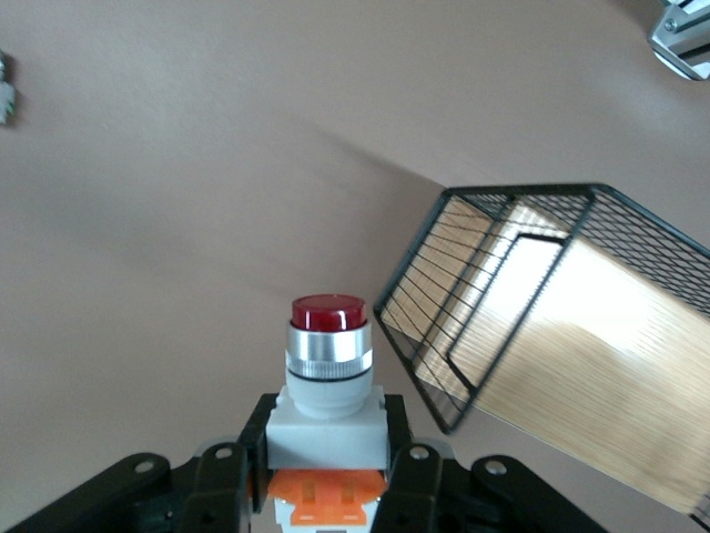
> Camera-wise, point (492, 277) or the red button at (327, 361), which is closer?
The red button at (327, 361)
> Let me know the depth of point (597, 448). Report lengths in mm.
343 millimetres
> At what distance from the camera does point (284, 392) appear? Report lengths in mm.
152 millimetres
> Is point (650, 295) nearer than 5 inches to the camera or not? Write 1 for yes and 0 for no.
0
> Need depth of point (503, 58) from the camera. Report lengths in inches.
17.2 inches
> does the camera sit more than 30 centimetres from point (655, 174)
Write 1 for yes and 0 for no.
1
